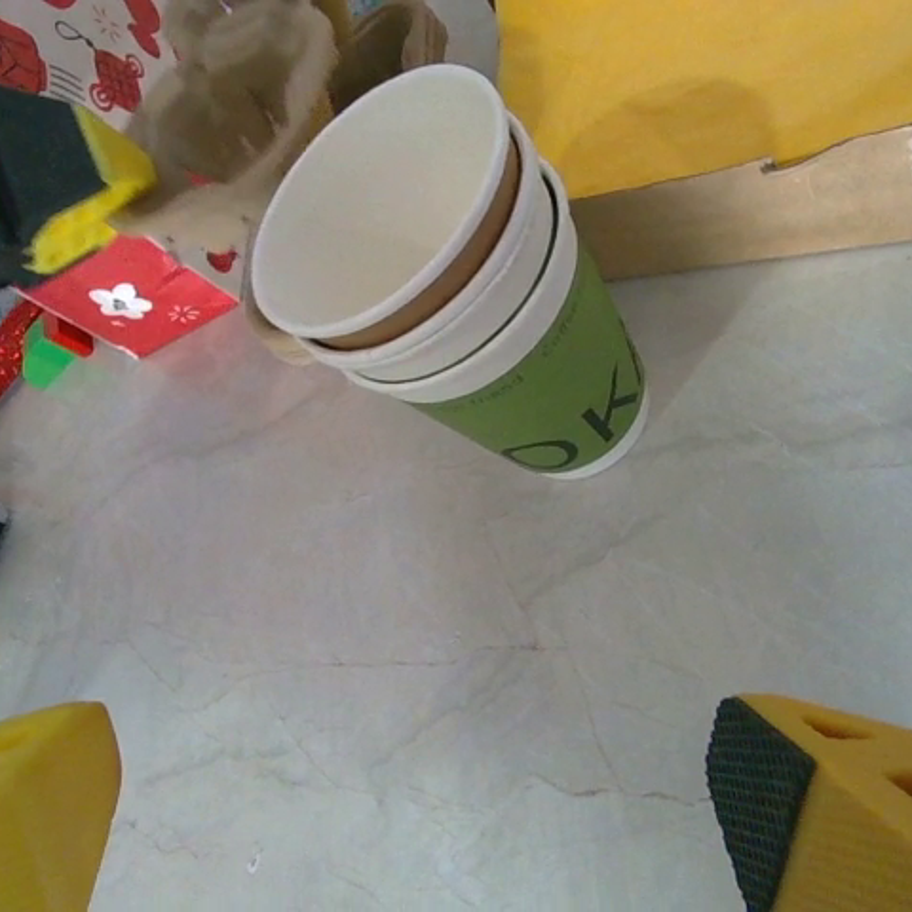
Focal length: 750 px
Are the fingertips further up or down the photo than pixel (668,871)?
up
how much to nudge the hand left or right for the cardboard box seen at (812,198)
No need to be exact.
right: 13 cm
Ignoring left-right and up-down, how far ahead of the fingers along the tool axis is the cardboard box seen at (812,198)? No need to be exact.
approx. 19 cm
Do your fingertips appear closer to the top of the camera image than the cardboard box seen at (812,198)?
no
